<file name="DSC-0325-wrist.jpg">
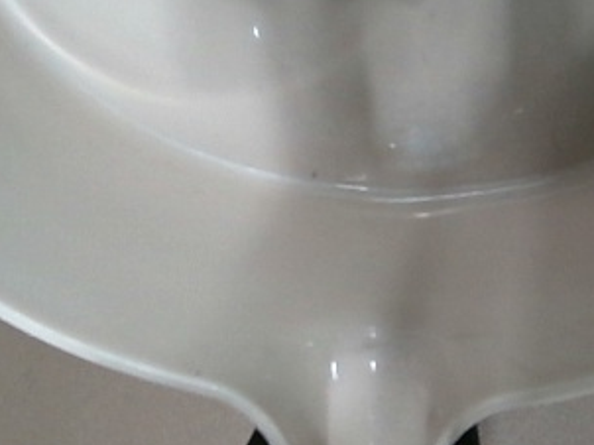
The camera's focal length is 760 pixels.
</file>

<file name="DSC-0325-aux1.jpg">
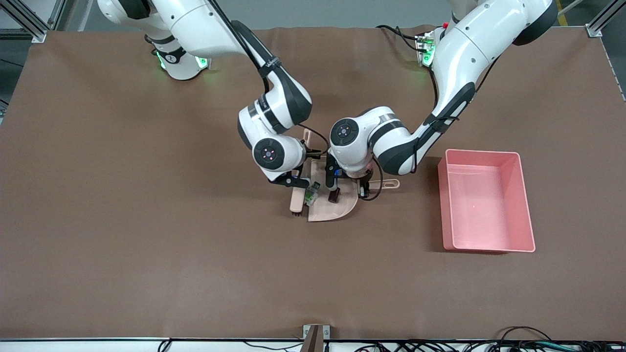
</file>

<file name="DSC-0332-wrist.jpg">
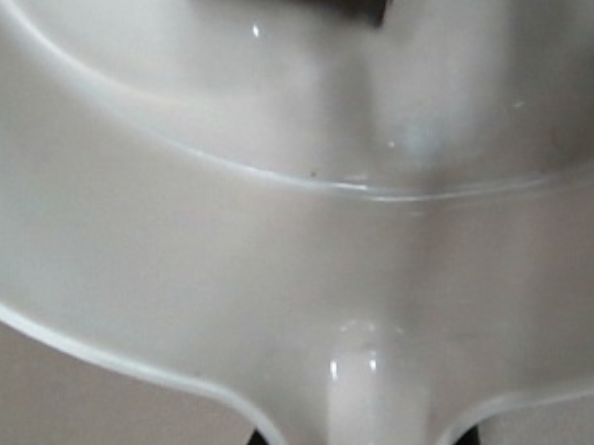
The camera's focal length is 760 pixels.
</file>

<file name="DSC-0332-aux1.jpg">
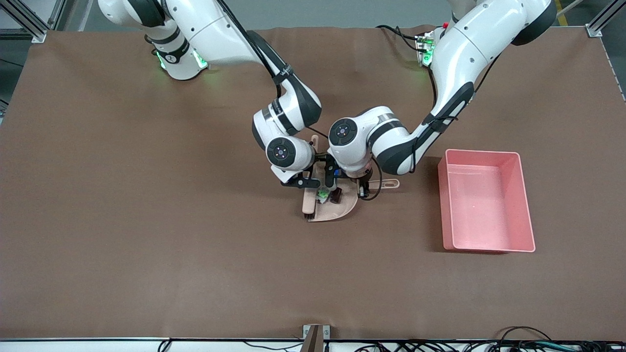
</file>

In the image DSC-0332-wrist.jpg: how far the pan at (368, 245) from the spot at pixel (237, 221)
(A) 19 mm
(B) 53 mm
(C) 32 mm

(C)

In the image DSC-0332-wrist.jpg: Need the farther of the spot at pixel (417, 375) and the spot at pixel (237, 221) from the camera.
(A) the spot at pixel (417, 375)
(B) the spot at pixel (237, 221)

(B)

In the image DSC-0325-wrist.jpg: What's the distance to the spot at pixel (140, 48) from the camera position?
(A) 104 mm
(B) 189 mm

(B)

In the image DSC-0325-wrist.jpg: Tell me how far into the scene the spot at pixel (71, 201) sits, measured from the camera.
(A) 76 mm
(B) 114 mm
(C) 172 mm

(C)

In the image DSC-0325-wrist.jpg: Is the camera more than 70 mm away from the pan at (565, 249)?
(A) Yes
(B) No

(A)

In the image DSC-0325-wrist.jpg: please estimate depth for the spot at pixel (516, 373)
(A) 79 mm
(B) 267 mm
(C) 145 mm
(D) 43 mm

(C)

